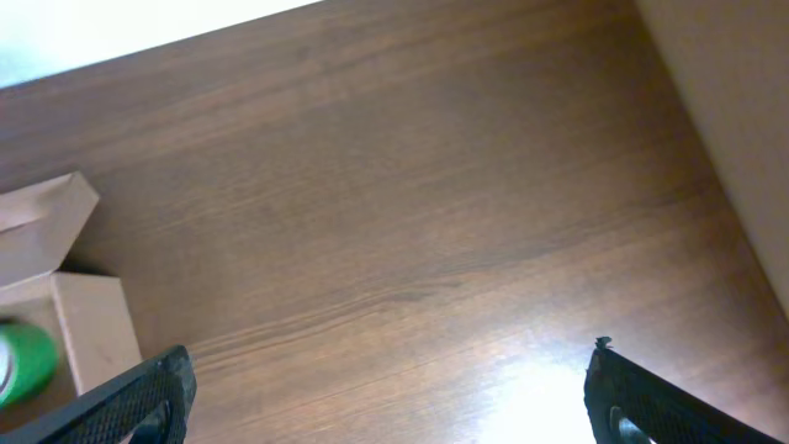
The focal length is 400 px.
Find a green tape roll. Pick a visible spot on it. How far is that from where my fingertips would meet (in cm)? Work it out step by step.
Where the fingertips would meet: pixel (390, 368), depth ≈ 9.5 cm
Green tape roll: pixel (28, 350), depth ≈ 42.5 cm
Forward = object depth - fingertip depth = 42.5 - 9.5 = 33.0 cm
Right of the fingertips ≈ -38.7 cm
Down from the fingertips ≈ 10.4 cm
Straight-line distance = sqrt(forward^2 + right^2 + down^2) = sqrt(33.0^2 + (-38.7)^2 + 10.4^2) = 51.9 cm
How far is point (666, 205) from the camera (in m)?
0.517
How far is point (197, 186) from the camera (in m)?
0.495
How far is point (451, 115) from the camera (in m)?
0.527
